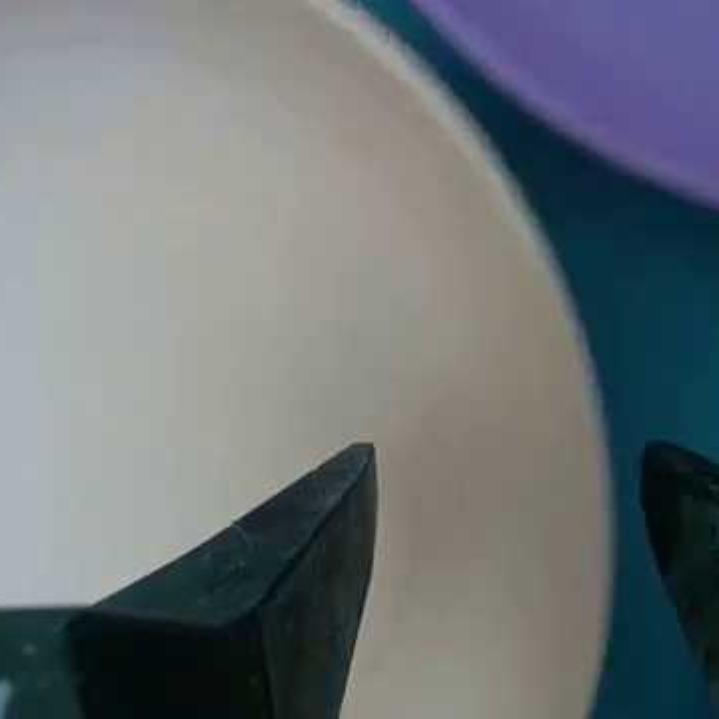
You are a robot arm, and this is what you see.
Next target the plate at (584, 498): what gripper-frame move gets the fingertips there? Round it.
1 cm to the right / 0 cm down / 0 cm forward
